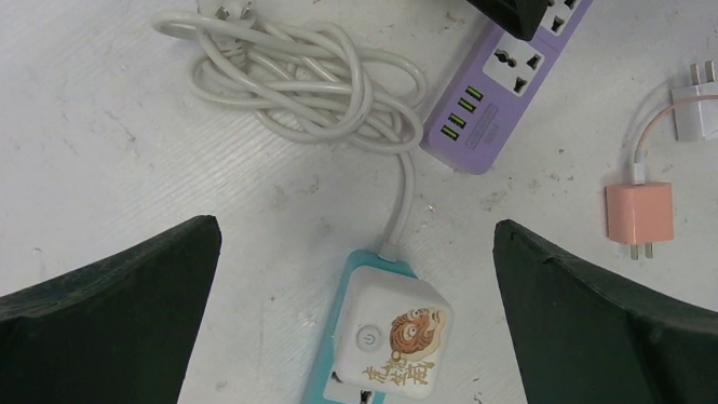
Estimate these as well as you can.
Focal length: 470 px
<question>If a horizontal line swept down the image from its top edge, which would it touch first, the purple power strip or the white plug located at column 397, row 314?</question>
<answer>the purple power strip</answer>
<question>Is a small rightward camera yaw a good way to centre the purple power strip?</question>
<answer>yes</answer>
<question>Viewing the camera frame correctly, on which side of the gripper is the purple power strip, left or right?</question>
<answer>right</answer>
